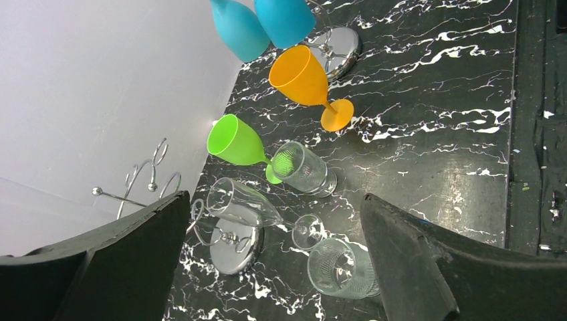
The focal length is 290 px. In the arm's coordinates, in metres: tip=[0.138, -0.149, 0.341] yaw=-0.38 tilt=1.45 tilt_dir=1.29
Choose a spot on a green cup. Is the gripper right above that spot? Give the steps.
Green cup: pixel (235, 144)
Spot straight below the gripper: (431, 279)
Offset right in the image: about -0.228 m
Offset up in the image: about 0.226 m
Image right, in the arm's axes = (cos(yaw), sin(yaw)) = (cos(-0.38), sin(-0.38)) = (0.929, -0.371)
Image up, in the arm's axes = (-sin(yaw), cos(yaw)) = (0.371, 0.929)
Move = offset right * image right + offset up * image up = -0.228 * (0.929, -0.371) + 0.226 * (0.371, 0.929) = (-0.128, 0.295) m
Goal = tip + move = (0.138, -0.149) + (-0.128, 0.295) = (0.010, 0.146) m
Distance to move = sqrt((-0.128)^2 + 0.295^2) = 0.322 m
Lined up (within 0.02 m)? 0.322 >= 0.02, so no
